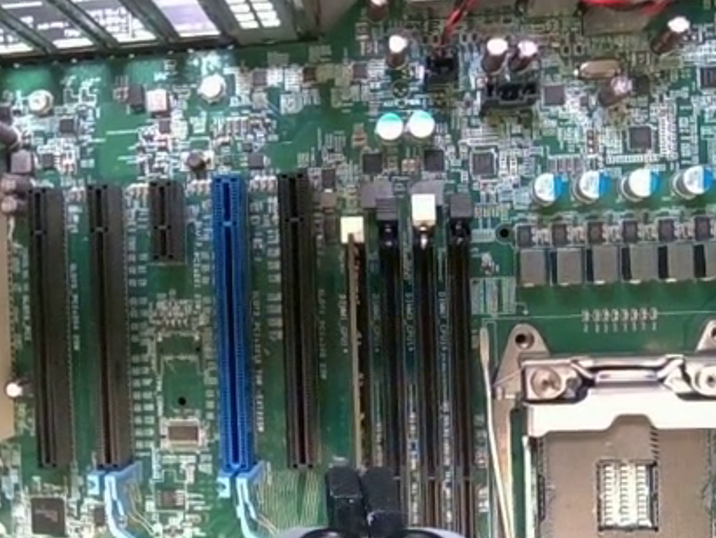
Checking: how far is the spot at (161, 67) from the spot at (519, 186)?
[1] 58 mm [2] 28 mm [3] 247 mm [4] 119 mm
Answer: [4] 119 mm
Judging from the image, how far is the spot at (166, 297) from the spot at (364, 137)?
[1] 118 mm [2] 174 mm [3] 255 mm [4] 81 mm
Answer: [4] 81 mm
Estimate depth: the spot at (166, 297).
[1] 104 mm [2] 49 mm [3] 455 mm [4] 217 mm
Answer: [4] 217 mm
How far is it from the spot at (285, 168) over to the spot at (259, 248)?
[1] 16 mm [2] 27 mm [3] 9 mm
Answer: [2] 27 mm
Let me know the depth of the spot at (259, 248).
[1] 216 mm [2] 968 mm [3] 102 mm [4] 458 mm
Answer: [1] 216 mm
